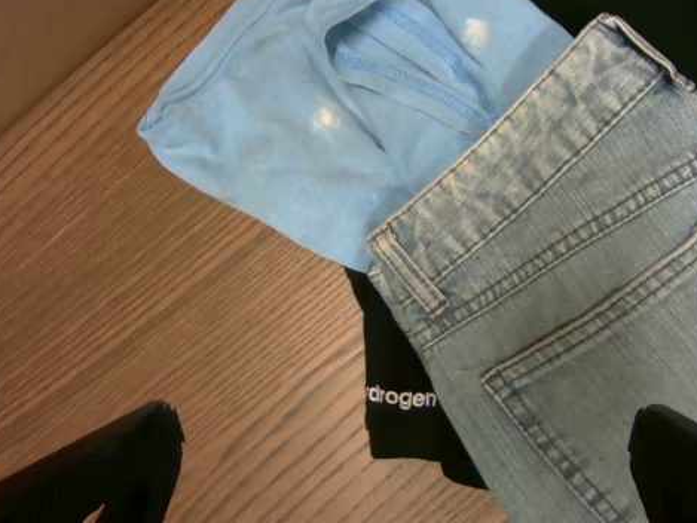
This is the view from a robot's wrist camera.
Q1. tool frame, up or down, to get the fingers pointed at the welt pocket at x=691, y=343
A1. down

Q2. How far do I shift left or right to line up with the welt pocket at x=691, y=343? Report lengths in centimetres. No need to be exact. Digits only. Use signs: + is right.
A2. +13

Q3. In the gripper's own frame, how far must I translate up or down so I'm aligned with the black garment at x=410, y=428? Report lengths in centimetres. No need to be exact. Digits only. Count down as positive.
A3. +12

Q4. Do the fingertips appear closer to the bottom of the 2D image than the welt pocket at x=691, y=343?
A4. yes

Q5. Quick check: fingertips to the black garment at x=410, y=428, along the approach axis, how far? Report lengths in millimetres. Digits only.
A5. 125

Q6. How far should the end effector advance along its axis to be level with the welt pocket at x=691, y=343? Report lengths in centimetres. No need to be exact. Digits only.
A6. 11

